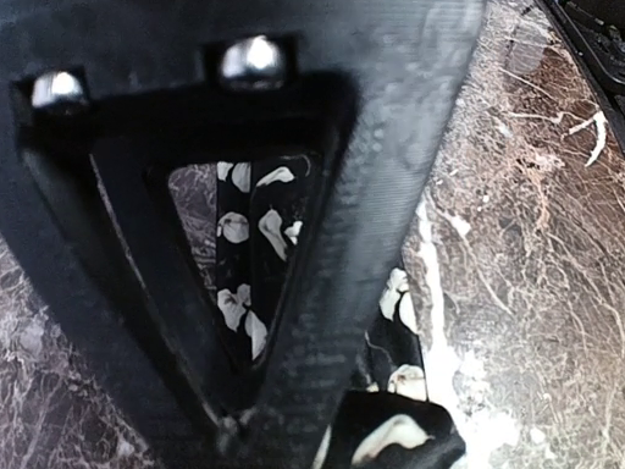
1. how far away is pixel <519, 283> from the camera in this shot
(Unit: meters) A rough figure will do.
0.13 meters
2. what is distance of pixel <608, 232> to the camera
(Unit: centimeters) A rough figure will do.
15 centimeters
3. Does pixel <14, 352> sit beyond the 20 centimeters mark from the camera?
No
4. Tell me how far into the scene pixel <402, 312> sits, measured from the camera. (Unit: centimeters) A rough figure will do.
12 centimeters
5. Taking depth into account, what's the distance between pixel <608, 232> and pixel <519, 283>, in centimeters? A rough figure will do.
6 centimeters
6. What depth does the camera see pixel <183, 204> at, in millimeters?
151 millimeters
